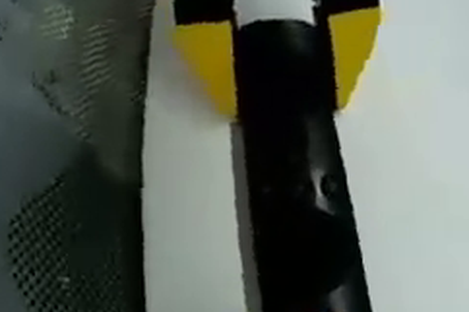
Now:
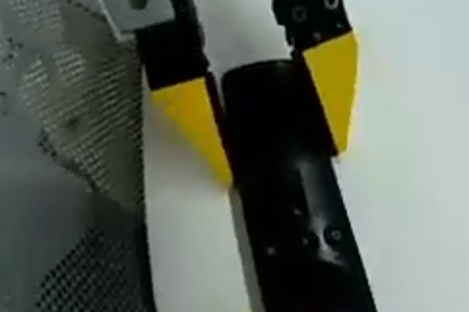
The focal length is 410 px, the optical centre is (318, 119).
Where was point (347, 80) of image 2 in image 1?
[363, 49]
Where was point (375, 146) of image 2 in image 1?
[381, 113]
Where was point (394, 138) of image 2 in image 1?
[400, 108]
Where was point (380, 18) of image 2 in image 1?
out of view
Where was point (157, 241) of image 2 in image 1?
[153, 180]
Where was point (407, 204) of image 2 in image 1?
[409, 171]
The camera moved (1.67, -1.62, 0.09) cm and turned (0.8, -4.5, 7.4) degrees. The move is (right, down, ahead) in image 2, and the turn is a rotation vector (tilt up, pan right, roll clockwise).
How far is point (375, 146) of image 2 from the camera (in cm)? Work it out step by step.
Match in image 1: (381, 113)
Lens distortion: small
Corrected for the turn = (381, 113) rotated by (-0.8, 4.5, -7.4) degrees = (413, 108)
Disparity in x = 413 - 375 = 38 px
Pixels from centre = 413 - 318 = 95 px
Depth = (focal length * move right - pixels from centre * move ahead) / disparity = (410 * 1.67 - 95 * 0.09) / 38 = (684.7 - 8.55) / 38 = 676.15 / 38 = 17.8 cm
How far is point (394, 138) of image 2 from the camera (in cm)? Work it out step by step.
Match in image 1: (400, 108)
Lens distortion: small
Corrected for the turn = (400, 108) rotated by (-0.8, 4.5, -7.4) degrees = (432, 101)
Disparity in x = 432 - 394 = 38 px
Pixels from centre = 432 - 318 = 114 px
Depth = (focal length * move right - pixels from centre * move ahead) / disparity = (410 * 1.67 - 114 * 0.09) / 38 = (684.7 - 10.26) / 38 = 674.44 / 38 = 17.7 cm
